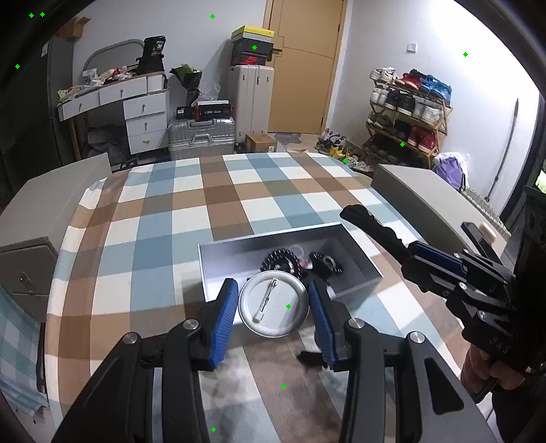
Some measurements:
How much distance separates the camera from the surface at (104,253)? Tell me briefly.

The depth of the surface at (104,253) is 25.0cm.

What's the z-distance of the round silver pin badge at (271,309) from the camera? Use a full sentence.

The depth of the round silver pin badge at (271,309) is 11.4cm.

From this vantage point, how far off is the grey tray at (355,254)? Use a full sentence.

The estimated depth of the grey tray at (355,254) from the camera is 24.4cm.

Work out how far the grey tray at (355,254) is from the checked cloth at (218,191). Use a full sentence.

From the grey tray at (355,254) to the checked cloth at (218,191) it is 28.3cm.

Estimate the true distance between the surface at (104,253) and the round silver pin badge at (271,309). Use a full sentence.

In the real scene, the surface at (104,253) and the round silver pin badge at (271,309) are separated by 29.6cm, point to point.

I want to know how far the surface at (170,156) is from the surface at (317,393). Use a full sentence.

The real-world distance between the surface at (170,156) and the surface at (317,393) is approximately 150.3cm.

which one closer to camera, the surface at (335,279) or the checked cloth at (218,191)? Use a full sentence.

Of the checked cloth at (218,191) and the surface at (335,279), the one nearer the lens is the surface at (335,279).

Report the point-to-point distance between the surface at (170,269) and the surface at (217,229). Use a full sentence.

Going straight from the surface at (170,269) to the surface at (217,229) covers 10.1cm.

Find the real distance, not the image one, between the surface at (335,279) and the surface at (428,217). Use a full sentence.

The estimated distance from the surface at (428,217) to the surface at (335,279) is 31.4cm.

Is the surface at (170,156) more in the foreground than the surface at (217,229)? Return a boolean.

false

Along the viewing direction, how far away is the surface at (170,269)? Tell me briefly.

The camera is separated from the surface at (170,269) by 25.3cm.

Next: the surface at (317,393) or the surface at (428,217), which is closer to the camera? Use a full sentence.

Of the surface at (317,393) and the surface at (428,217), the lower depth value goes to the surface at (317,393).

